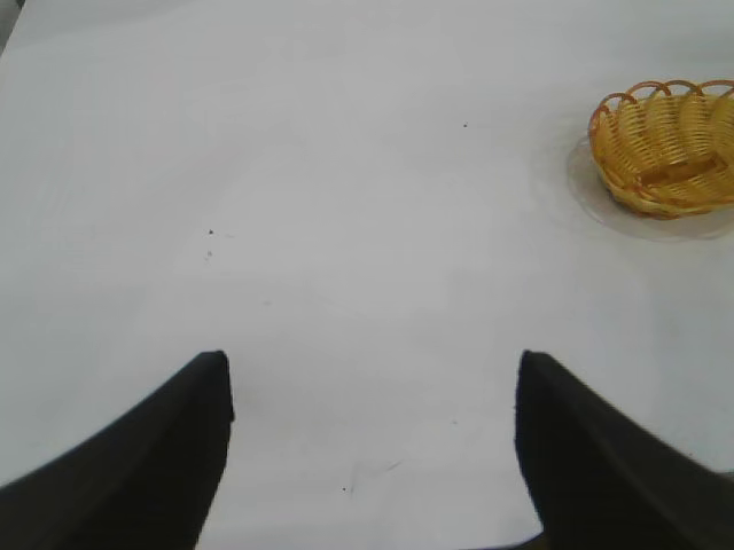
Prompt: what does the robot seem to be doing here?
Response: unclear, maybe approaching a basket

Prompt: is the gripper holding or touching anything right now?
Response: no, there's nothing between its fingers.

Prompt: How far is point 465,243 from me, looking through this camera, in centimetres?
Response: 42.8

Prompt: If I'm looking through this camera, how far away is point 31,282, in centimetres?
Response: 40.1

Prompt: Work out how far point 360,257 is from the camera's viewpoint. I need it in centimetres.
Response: 41.9

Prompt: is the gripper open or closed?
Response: it's open, with a wide gap between the two fingers.

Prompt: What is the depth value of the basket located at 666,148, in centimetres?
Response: 45.2

